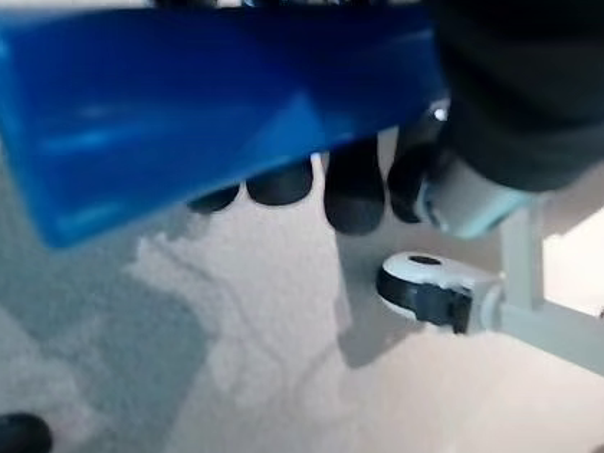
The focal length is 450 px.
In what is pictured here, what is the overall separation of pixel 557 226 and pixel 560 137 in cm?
83.3

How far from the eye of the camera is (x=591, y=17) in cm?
5.2

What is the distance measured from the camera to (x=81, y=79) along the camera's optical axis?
0.073 metres

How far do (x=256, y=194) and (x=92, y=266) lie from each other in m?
0.338

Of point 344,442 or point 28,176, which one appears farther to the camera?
point 344,442

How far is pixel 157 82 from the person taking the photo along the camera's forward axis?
0.252ft

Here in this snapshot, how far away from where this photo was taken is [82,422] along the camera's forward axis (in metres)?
0.431

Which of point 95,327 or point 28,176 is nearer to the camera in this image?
point 28,176

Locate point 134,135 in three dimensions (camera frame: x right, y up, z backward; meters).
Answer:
(-0.027, 0.015, -0.076)

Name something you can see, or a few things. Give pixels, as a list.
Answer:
- blue handle (197, 111)
- caster wheel (433, 289)

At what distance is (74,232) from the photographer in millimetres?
83

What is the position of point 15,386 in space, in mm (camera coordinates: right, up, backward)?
(-243, -136, -397)

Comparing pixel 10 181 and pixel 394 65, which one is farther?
pixel 10 181

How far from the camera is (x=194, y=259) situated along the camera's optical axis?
462 mm

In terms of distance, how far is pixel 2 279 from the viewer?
38.1 cm

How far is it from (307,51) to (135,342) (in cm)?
41.3

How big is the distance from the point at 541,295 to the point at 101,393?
0.434 meters

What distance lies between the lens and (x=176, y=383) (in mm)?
474
